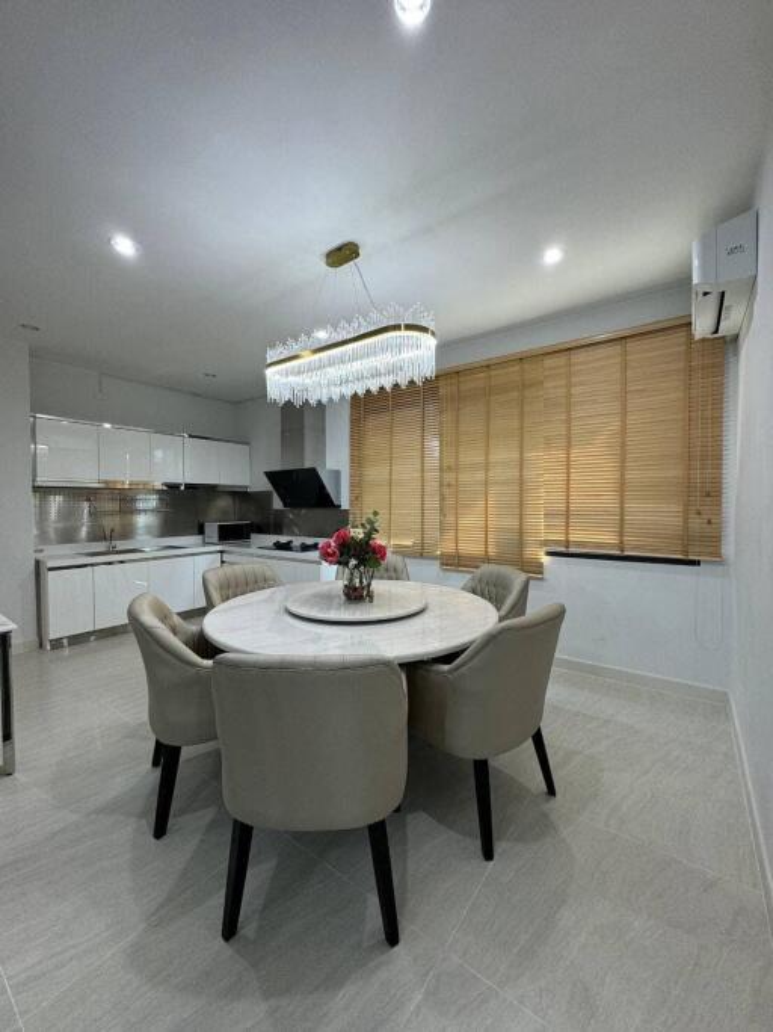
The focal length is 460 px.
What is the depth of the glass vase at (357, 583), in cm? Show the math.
Edge pixels: (355, 564), (355, 602)
Real span: about 20.5 cm
Span in the image = 602 - 564 = 38 px
Distance from the camera = focal length * real span / span in the image = 460 * 20.5 / 38 = 248.2 cm
